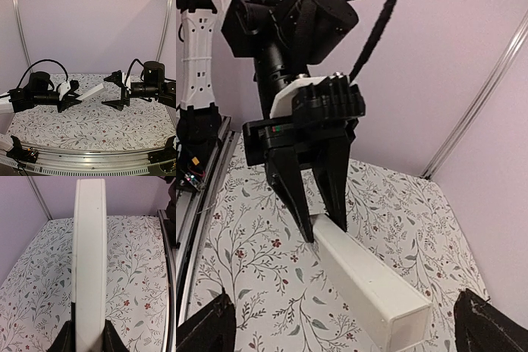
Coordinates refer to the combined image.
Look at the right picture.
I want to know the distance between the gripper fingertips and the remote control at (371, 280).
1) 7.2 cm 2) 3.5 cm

2) 3.5 cm

